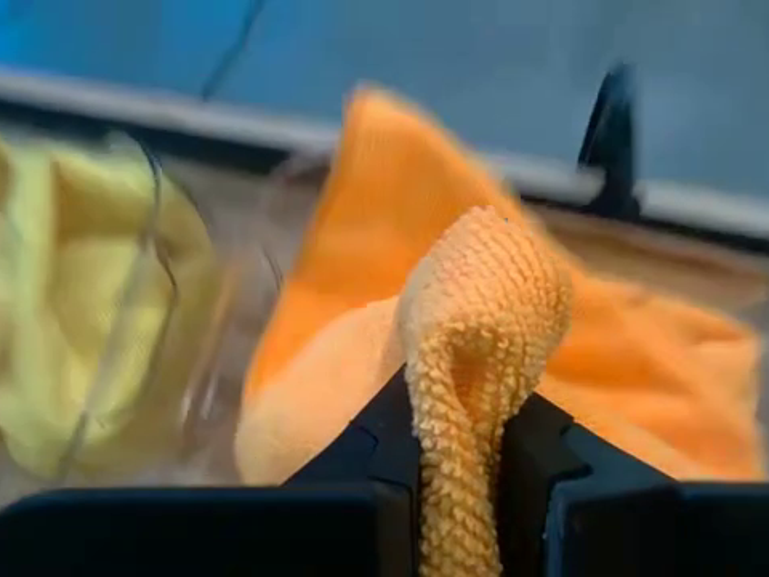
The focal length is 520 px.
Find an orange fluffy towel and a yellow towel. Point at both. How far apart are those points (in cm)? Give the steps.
Orange fluffy towel: at (651, 363), depth ≈ 22.8 cm
Yellow towel: at (13, 221), depth ≈ 22.6 cm
Gap across the image ≈ 28.8 cm
Depth gap = 22.8 - 22.6 = 0.2 cm
Straight-line distance = √(gap across the image² + depth gap²) = √(28.8² + 0.2²) = 28.8 cm
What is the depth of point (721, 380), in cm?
23.0
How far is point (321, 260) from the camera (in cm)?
24.0
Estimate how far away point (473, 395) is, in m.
0.082
